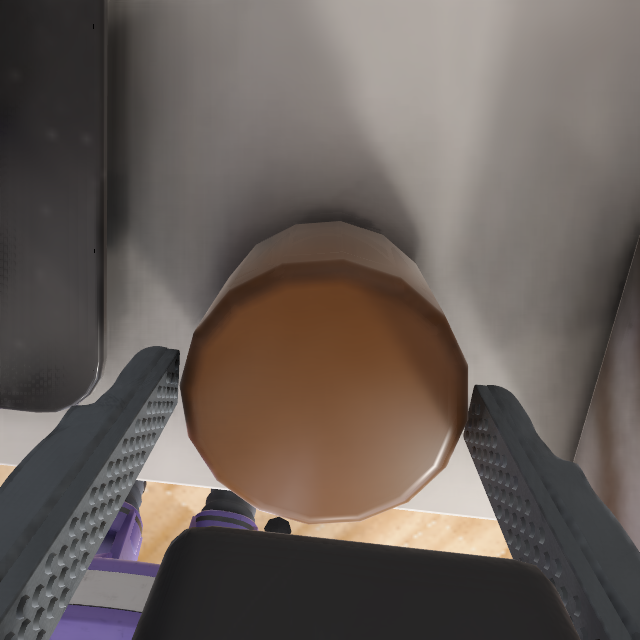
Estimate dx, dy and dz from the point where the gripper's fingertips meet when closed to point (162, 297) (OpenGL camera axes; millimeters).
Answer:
(-52, 28, -26)

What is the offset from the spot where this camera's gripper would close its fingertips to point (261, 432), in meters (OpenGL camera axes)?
(-0.015, -0.007, 0.023)

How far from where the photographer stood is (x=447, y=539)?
1.62 m

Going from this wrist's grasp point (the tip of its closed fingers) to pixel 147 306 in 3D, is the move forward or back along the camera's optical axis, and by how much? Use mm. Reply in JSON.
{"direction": "forward", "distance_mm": 28}

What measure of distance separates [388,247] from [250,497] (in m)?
0.08

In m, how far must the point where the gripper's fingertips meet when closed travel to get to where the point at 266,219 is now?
0.06

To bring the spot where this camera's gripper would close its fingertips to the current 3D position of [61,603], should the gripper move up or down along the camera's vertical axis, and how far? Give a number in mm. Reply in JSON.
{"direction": "down", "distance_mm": 24}

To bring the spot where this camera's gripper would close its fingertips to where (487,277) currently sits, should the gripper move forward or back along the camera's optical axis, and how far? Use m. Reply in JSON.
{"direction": "forward", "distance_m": 0.022}

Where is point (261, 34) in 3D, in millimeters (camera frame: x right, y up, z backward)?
(-16, 80, -168)

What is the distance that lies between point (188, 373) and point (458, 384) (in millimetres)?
64

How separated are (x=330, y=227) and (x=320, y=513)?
0.08 metres

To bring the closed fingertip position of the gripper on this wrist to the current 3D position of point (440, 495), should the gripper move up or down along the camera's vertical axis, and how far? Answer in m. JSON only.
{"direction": "down", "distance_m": 0.043}

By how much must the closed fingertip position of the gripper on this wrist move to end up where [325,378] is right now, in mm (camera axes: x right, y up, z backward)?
(0, 7, 28)

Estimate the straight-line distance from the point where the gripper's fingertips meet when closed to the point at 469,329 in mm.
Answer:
58

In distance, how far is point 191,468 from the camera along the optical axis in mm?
214

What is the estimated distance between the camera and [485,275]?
18.9 centimetres

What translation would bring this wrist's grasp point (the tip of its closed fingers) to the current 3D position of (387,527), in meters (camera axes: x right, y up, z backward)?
(0.180, -0.538, -1.442)

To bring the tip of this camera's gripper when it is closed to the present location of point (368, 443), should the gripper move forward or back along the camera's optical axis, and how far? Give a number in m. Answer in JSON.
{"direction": "back", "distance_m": 0.022}

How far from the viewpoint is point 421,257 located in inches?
7.40

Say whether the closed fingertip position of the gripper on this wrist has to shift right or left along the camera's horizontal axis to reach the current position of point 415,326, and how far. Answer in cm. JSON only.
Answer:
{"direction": "right", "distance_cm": 2.0}
